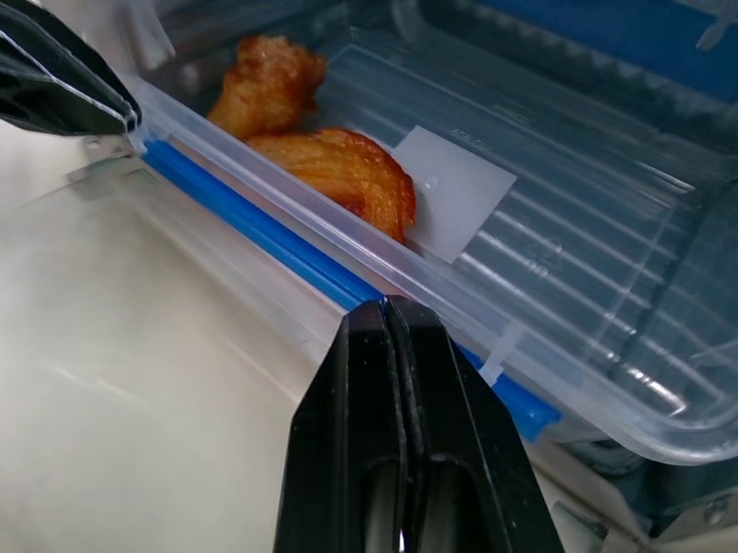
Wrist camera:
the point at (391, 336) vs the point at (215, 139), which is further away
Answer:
the point at (215, 139)
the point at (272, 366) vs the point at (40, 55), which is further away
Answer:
the point at (272, 366)
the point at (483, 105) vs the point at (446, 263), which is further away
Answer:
the point at (483, 105)
